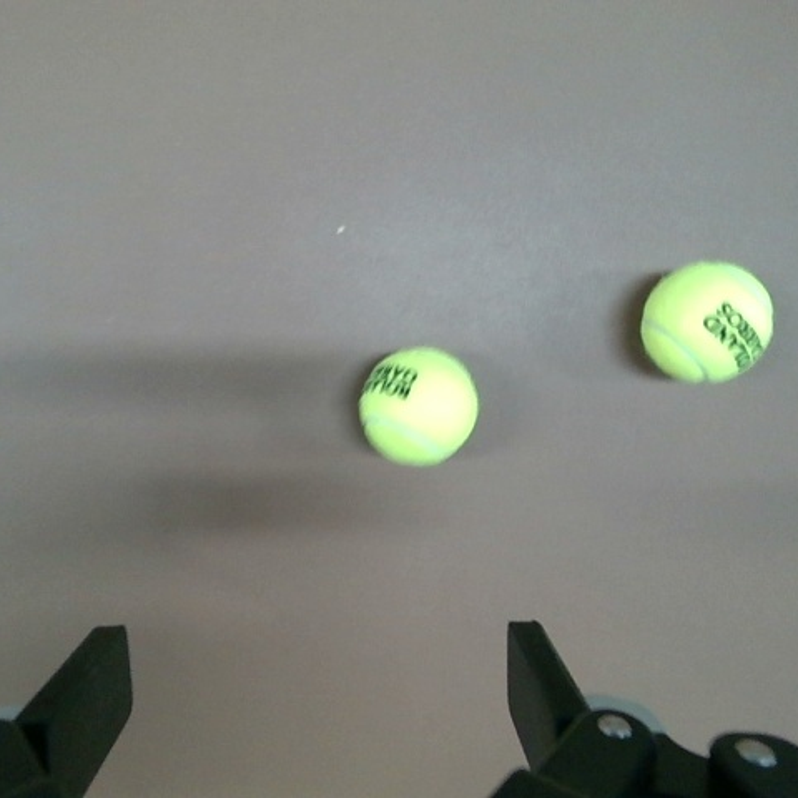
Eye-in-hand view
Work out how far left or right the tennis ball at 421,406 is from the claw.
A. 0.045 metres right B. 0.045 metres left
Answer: A
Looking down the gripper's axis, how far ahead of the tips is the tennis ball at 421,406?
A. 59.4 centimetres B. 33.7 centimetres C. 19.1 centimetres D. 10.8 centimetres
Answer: C
